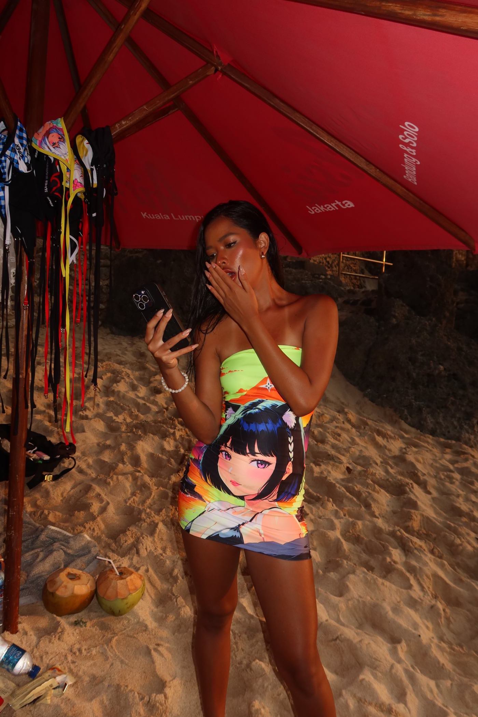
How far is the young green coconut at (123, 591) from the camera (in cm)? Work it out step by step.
Edge pixels: (95, 591), (144, 591)
True size ≈ 23.7 cm
Size in pixels = 144 − 95 = 49 px
Focal length ≈ 490 px
Depth = focal length × true size ÷ size in pixels = 490 × 23.7 ÷ 49 = 237.0 cm
